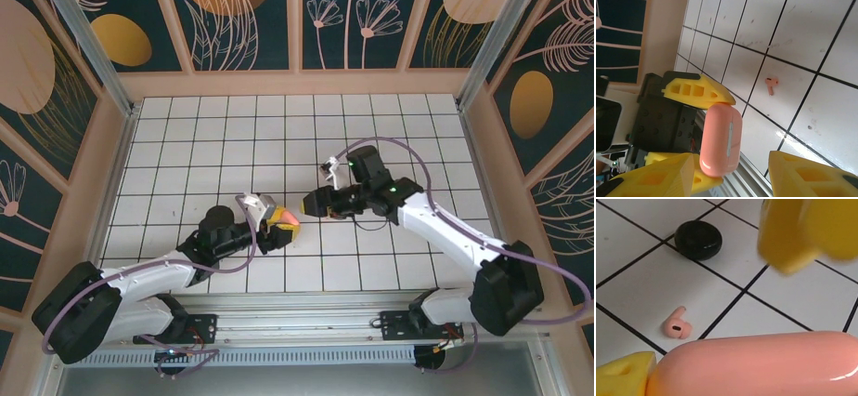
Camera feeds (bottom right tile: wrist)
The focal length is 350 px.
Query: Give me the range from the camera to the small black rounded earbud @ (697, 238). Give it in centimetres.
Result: 35.1 cm
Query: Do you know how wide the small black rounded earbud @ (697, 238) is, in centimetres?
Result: 4.9 cm
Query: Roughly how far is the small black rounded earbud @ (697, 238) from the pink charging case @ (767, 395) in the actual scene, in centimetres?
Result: 28.6 cm
